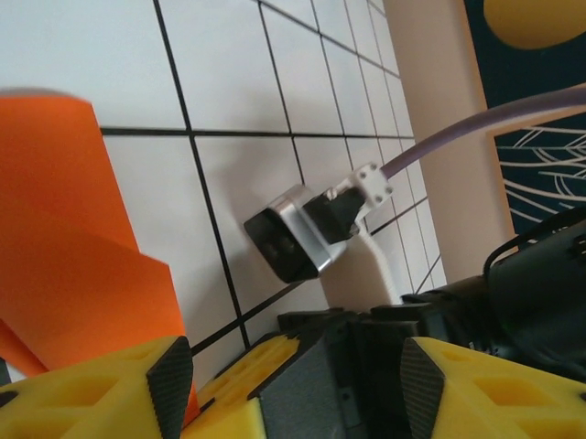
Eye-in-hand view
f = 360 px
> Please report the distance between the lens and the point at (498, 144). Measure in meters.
Estimated at 0.606 m.
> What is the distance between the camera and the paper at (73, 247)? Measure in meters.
Close to 0.120 m.
